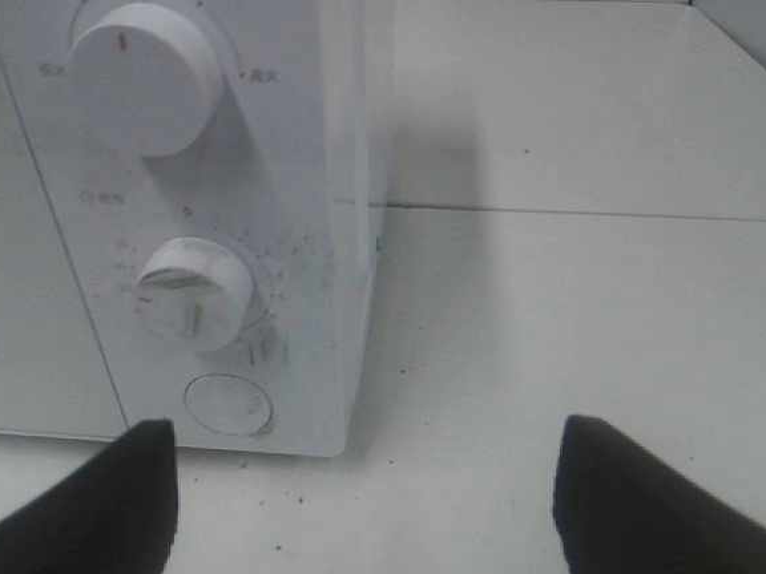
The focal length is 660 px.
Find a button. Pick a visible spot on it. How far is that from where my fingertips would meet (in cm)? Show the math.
Where the fingertips would meet: pixel (366, 465), depth ≈ 12.0 cm
Button: pixel (228, 404), depth ≈ 27.0 cm
Ahead = object depth - fingertip depth = 27.0 - 12.0 = 15.0 cm
Right of the fingertips ≈ -5.6 cm
Down from the fingertips ≈ 1.4 cm
Distance = √(ahead² + right² + down²) = √(15.0² + (-5.6)² + 1.4²) = 16.1 cm
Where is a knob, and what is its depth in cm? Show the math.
Location: (145, 69)
Opposite edges: (94, 130), (197, 28)
Size in the image = √((197 - 94)² + (130 - 28)²) = 145 px
Physical size ≈ 3.9 cm
Depth = focal length · physical size / size in the image = 660 · 3.9 / 145 = 17.8 cm
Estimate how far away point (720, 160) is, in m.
0.559
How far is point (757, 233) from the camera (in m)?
0.477
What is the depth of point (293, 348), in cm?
24.7
